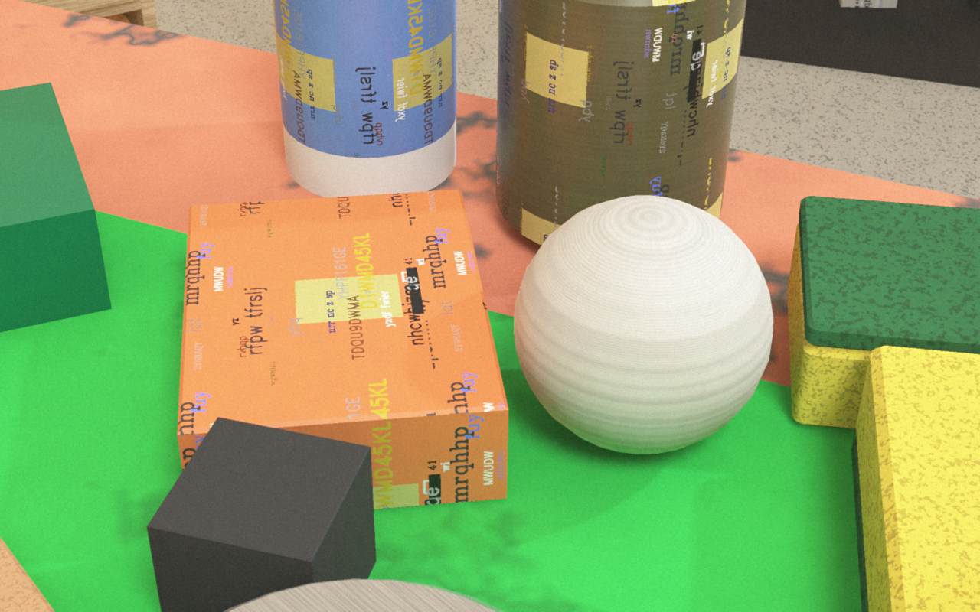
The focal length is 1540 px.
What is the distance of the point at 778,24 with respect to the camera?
2149 millimetres

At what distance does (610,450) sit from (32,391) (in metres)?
0.137

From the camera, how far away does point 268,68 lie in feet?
1.639

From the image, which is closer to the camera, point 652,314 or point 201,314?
point 652,314

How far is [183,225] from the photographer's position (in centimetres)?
42.5

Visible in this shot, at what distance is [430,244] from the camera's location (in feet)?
1.206

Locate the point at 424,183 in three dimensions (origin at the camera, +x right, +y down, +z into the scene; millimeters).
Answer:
(-19, -35, 438)

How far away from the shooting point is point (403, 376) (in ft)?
1.073

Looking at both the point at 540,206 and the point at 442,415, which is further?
the point at 540,206

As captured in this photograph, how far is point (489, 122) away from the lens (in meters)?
0.472

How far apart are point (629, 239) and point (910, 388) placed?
0.217 ft

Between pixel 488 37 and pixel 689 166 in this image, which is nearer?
pixel 689 166

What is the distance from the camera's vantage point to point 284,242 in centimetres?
36.8

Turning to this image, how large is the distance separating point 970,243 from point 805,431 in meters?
0.061

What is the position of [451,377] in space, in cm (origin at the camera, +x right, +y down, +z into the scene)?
(-0.8, 1.5, 32.7)

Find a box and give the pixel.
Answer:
(349, 336)

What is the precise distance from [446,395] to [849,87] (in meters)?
1.785

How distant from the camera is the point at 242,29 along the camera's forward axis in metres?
2.135
